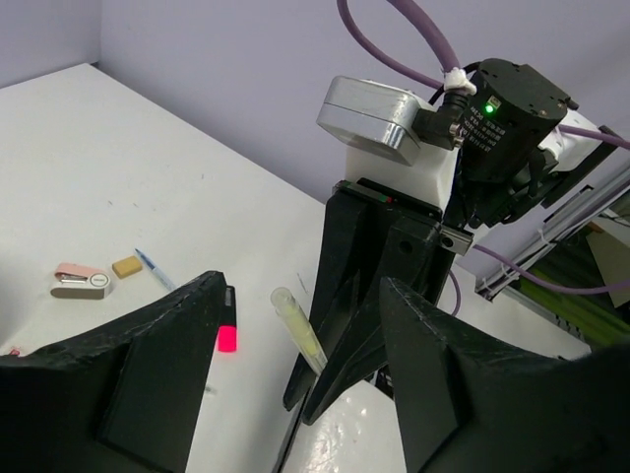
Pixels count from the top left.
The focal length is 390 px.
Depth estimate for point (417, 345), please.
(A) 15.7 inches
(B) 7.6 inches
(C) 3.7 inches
(C)
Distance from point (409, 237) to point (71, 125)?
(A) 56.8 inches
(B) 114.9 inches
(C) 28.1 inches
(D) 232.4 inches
(C)
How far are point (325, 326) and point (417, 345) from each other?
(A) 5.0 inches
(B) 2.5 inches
(A)
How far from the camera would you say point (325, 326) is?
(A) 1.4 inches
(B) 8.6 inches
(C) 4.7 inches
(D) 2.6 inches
(B)
